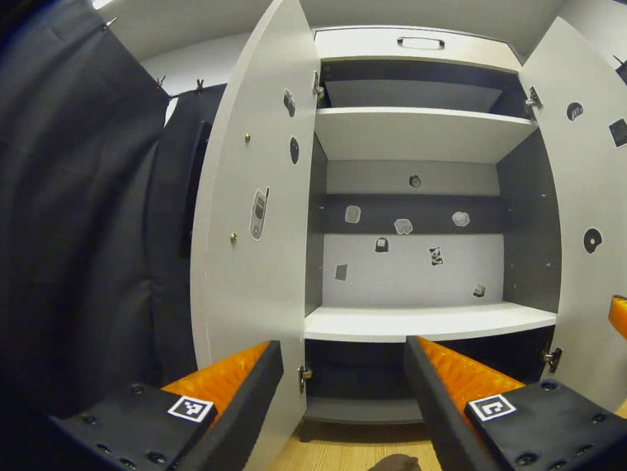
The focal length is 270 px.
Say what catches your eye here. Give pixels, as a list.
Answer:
- wooden floor (336, 457)

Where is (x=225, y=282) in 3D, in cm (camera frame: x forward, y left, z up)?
(20.0, 7.0, -4.2)

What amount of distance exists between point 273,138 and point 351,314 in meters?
0.45

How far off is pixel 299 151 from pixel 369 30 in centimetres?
50.2

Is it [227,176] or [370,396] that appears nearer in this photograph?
[227,176]

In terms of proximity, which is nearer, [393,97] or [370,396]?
[370,396]

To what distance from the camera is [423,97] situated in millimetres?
602

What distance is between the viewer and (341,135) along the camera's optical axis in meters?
0.59

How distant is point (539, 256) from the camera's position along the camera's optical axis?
0.42 meters

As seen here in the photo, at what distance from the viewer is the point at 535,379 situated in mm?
321

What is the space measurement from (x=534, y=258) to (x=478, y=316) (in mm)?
204

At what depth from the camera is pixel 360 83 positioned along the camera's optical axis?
59.3 centimetres

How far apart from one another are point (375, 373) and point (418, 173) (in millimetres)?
635

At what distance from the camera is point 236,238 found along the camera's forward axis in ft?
0.71

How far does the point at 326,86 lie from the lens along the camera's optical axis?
62.1 centimetres

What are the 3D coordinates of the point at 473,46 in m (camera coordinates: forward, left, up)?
(0.408, -0.389, 0.544)

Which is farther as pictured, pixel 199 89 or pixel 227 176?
pixel 199 89

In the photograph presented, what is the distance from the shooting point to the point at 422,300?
64.0 centimetres
